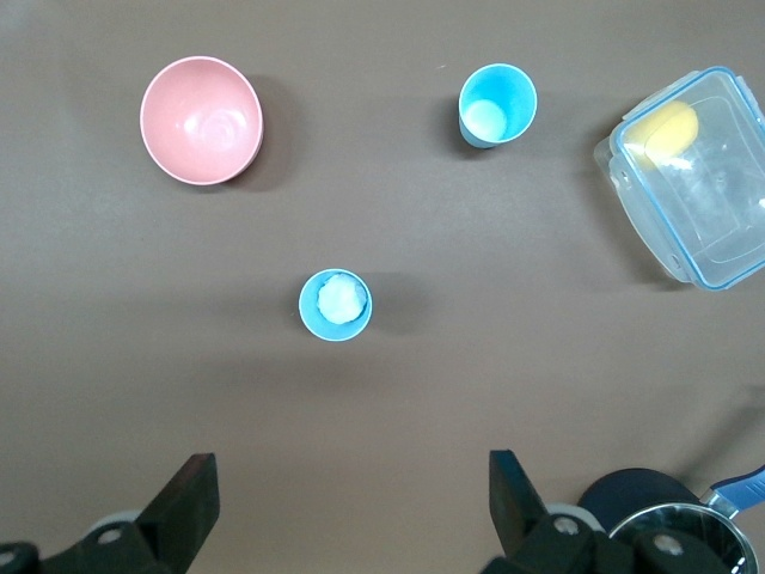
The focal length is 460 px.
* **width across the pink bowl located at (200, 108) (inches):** 5.1
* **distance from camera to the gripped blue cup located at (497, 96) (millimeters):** 514
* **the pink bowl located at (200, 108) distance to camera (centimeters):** 52.9
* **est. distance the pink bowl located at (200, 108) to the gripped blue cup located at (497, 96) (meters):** 0.339
